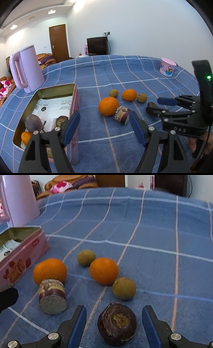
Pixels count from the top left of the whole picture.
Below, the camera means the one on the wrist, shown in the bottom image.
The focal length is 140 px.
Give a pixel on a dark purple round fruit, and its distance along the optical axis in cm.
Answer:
[117, 327], 11.0 cm

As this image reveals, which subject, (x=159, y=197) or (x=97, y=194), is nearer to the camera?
(x=159, y=197)

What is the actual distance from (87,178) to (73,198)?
3.327 metres

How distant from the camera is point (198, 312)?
13.0cm

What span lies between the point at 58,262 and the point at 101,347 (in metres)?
0.114

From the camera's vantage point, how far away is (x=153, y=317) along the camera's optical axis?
0.300 ft

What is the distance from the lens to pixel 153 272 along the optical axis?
0.192 m

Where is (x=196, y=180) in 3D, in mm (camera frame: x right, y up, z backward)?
(929, 887, -1116)

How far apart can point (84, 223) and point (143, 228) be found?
14.5 cm

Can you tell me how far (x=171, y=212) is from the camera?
0.304 m

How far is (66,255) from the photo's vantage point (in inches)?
9.53

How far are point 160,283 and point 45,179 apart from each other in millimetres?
4447

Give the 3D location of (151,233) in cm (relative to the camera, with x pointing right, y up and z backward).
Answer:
(9.0, 5.8, -27.7)

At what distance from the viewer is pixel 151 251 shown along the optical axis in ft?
0.757

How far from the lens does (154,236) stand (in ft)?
0.877

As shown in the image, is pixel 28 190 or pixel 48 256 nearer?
pixel 48 256

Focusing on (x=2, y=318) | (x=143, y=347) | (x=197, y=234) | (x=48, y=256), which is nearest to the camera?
(x=143, y=347)

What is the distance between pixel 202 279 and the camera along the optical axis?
166 mm
